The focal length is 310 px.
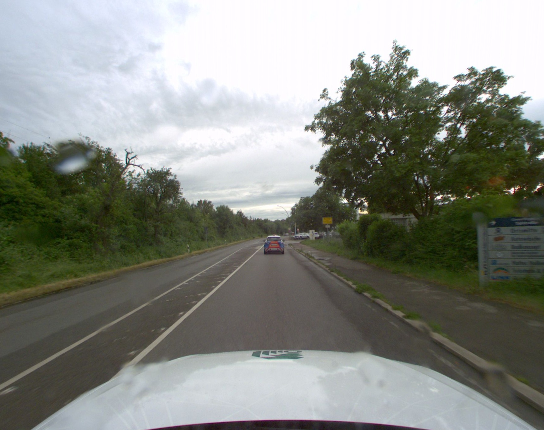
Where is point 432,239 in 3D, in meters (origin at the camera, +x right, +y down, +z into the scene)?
(5.90, 0.92, 11.19)

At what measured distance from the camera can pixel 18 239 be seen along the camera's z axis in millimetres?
13992

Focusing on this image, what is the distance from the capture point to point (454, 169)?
11.1 metres

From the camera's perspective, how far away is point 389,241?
1550cm

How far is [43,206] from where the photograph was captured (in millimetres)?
17223

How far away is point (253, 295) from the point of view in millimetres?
7824

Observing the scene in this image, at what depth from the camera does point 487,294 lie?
6237 mm

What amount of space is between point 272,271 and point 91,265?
32.4ft

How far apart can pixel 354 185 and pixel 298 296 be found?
294 inches

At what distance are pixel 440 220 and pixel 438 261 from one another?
1666 millimetres

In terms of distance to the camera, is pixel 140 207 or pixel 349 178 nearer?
pixel 349 178

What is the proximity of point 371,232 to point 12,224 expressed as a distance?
18.3m

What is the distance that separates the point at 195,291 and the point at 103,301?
2335 mm

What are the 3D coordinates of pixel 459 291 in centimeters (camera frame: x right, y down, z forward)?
(432, 176, 697)

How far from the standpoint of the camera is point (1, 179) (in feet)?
51.4

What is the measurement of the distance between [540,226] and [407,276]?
3.97 metres

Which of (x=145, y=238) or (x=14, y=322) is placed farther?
(x=145, y=238)

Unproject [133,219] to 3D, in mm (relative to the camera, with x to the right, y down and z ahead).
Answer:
(-11925, 411, 26313)

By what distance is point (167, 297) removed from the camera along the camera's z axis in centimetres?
788

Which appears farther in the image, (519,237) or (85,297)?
(85,297)

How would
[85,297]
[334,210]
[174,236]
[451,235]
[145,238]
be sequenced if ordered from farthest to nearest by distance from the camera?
1. [334,210]
2. [174,236]
3. [145,238]
4. [451,235]
5. [85,297]

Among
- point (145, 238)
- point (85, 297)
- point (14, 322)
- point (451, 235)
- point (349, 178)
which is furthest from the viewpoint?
point (145, 238)

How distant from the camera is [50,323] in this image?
5.92m
